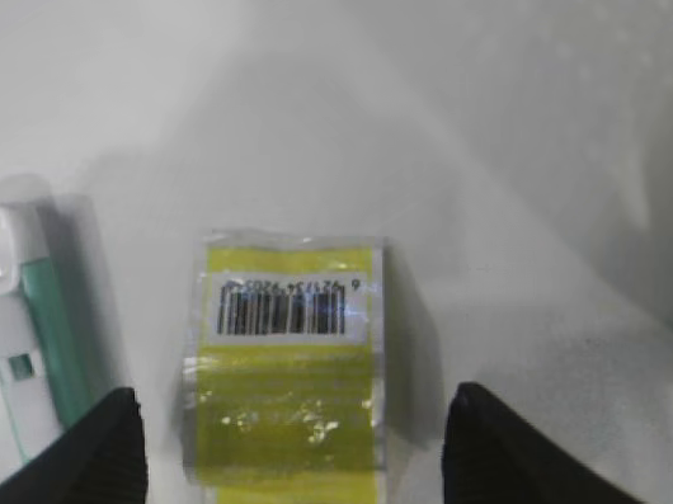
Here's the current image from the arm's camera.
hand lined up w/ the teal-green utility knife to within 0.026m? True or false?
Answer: false
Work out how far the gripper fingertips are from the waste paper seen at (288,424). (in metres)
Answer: approx. 0.006m
